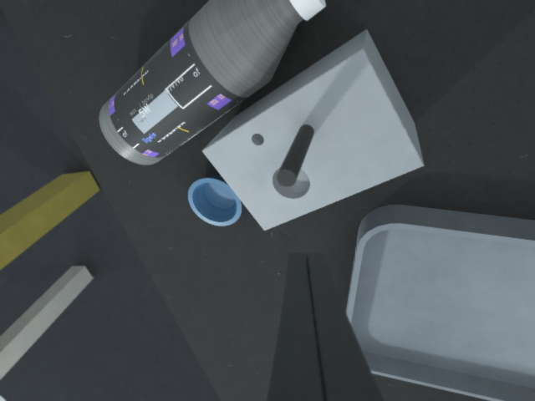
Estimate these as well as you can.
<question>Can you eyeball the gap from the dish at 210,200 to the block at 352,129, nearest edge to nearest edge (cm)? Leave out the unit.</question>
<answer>3.5</answer>
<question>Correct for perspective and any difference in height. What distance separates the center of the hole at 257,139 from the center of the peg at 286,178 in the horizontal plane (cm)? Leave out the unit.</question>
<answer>3.3</answer>
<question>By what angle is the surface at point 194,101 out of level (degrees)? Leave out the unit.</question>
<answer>21</answer>
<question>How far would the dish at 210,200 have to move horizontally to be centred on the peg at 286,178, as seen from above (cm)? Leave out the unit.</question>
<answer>14.0</answer>
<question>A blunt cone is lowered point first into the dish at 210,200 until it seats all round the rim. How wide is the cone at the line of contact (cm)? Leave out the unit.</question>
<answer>4.6</answer>
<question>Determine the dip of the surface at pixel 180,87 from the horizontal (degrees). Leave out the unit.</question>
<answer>2</answer>
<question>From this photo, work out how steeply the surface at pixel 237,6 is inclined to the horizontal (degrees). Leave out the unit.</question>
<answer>49</answer>
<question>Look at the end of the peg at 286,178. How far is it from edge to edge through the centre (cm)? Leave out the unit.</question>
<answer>1.0</answer>
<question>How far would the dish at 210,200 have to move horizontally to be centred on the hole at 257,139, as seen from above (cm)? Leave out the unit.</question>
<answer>11.3</answer>
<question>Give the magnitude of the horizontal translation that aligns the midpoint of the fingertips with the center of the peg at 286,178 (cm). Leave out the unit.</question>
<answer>2.4</answer>
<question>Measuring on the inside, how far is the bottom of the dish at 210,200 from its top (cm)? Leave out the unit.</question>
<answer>1.6</answer>
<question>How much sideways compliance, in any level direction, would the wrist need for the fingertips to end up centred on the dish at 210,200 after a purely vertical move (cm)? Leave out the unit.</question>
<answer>14.0</answer>
